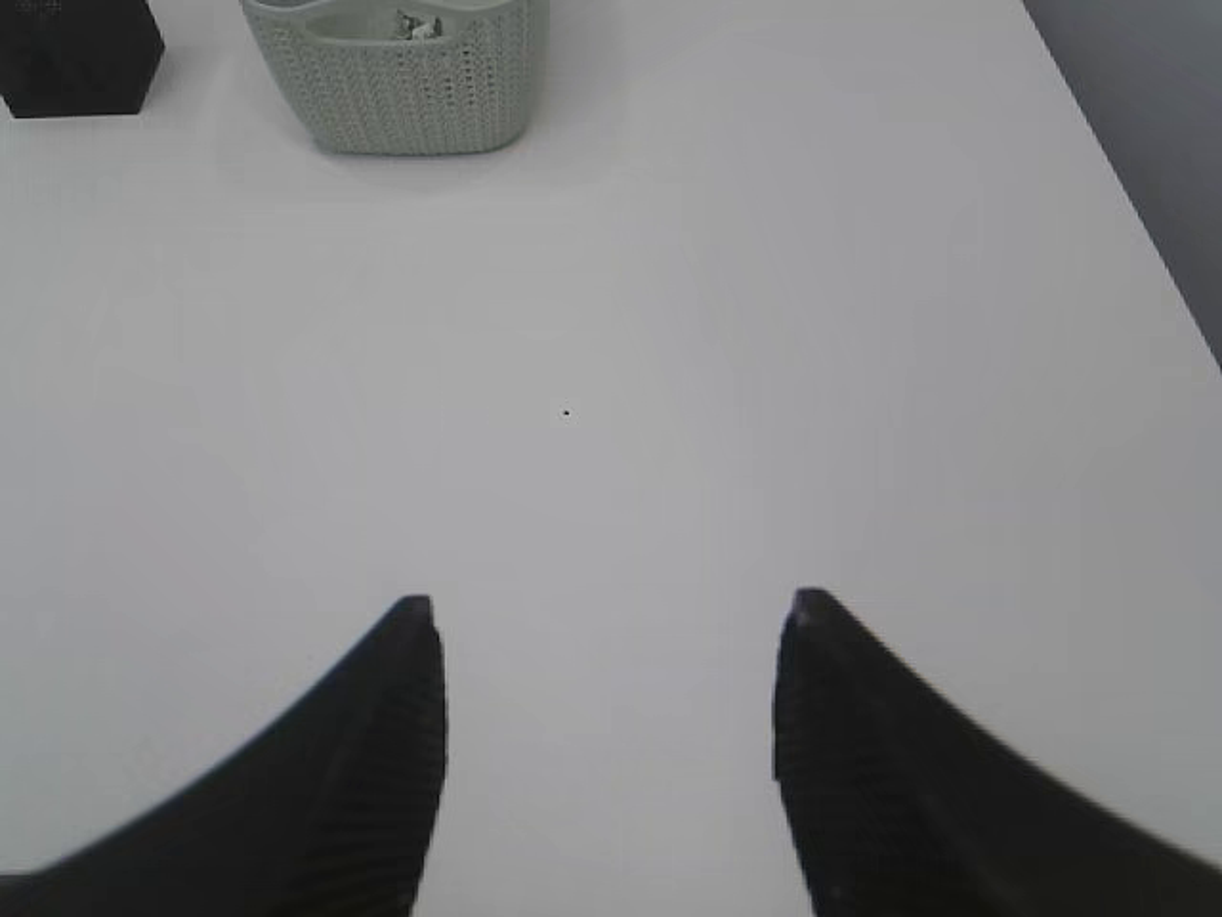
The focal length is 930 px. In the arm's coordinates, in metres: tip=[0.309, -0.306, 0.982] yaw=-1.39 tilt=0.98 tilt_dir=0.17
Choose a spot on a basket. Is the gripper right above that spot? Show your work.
Basket: at (371, 86)
Spot straight below the gripper: (583, 851)
Error right in the image ≈ -0.107 m
Error up in the image ≈ 0.351 m
Image right, in the arm's axes = (cos(yaw), sin(yaw)) = (cos(-1.39), sin(-1.39)) = (0.180, -0.984)
Image up, in the arm's axes = (-sin(yaw), cos(yaw)) = (0.984, 0.180)
Move = error right × image right + error up × image up = -0.107 × (0.180, -0.984) + 0.351 × (0.984, 0.180) = (0.326, 0.168) m
Target = tip + move = (0.309, -0.306) + (0.326, 0.168) = (0.635, -0.138) m
Distance to move = √(0.326² + 0.168²) = 0.367 m
Lined up (within 0.02 m)? 0.367 ≥ 0.02, so no
